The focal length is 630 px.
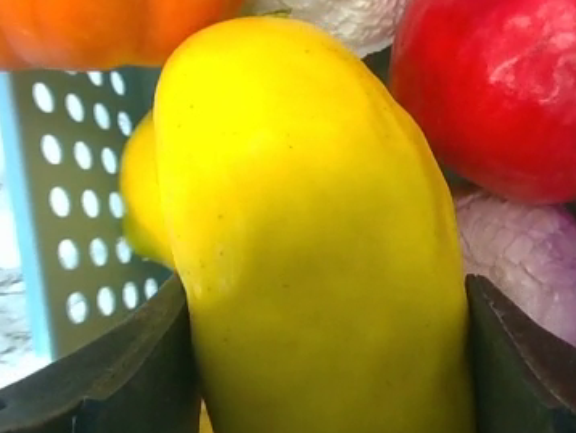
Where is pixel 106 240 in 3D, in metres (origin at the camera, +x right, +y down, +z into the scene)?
(-0.054, 0.007, 0.199)

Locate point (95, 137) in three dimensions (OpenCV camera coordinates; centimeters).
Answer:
(-5.9, -2.4, 20.4)

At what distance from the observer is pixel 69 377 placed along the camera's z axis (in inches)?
3.63

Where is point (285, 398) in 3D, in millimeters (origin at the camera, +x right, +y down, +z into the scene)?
(0, 31, 111)

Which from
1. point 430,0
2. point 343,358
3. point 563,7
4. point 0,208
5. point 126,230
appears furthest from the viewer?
point 0,208

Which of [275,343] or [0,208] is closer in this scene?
[275,343]

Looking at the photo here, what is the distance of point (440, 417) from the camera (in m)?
0.11

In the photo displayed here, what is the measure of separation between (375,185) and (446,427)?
1.83 inches

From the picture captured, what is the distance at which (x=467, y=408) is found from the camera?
0.12m

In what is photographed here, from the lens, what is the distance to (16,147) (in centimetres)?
17.2

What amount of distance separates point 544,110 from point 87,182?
0.431 ft

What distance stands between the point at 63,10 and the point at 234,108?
36 mm

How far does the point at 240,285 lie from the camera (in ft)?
0.36

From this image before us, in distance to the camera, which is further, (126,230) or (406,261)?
(126,230)

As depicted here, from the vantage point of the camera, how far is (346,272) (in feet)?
0.35

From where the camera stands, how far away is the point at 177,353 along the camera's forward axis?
4.27 inches

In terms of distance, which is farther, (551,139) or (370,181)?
(551,139)

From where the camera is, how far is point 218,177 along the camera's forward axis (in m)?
0.11

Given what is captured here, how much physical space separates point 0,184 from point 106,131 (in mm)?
80

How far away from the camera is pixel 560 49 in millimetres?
134

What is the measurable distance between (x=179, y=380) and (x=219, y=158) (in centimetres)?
3.8

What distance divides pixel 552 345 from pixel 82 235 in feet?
0.45

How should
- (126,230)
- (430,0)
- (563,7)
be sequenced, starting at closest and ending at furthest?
(563,7) → (430,0) → (126,230)
